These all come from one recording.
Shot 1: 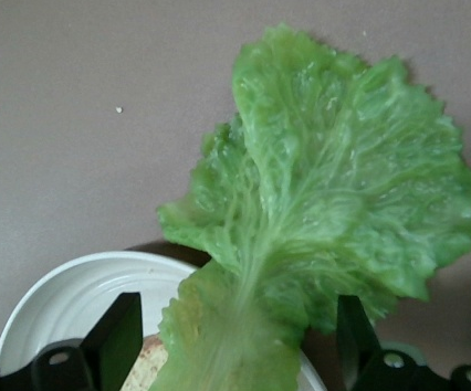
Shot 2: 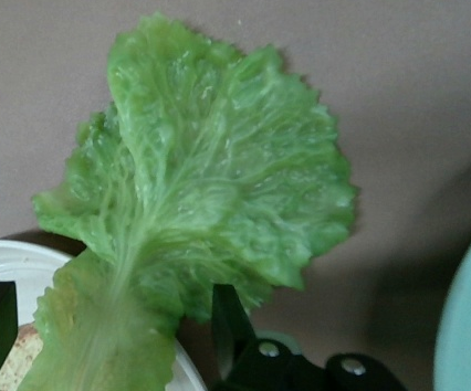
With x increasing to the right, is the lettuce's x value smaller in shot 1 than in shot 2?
no
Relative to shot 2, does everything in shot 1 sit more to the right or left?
right
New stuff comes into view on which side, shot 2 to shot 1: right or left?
left
